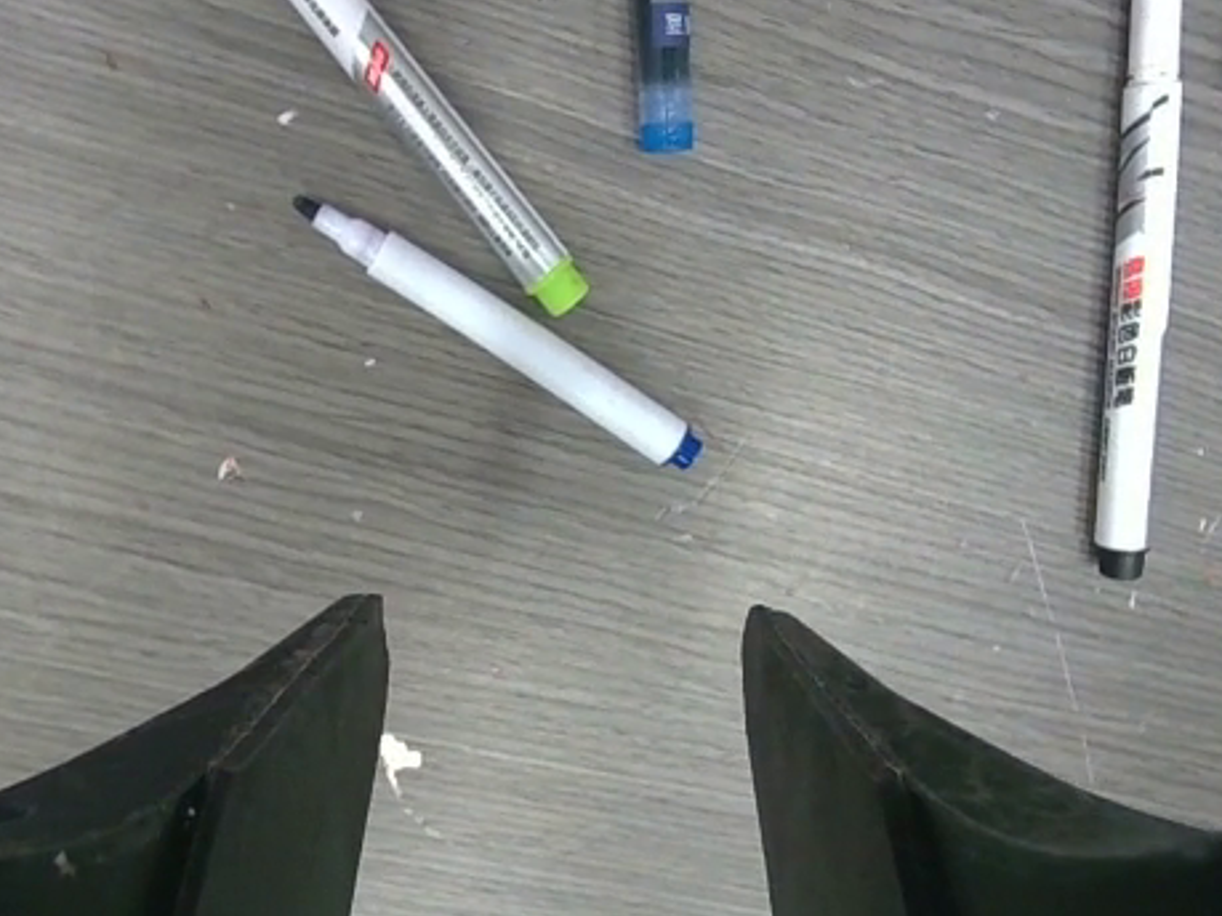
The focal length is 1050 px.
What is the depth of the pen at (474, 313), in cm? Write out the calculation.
Physical span ≈ 8.7 cm
Opposite edges: (299, 198), (695, 457)
Apparent span = √((695 − 299)² + (457 − 198)²) = 473 px
Distance = focal length × physical span / apparent span = 1050 × 8.7 / 473 = 19.3 cm
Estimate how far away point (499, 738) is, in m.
0.222
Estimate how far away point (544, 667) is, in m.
0.219
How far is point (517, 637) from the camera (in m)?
0.217
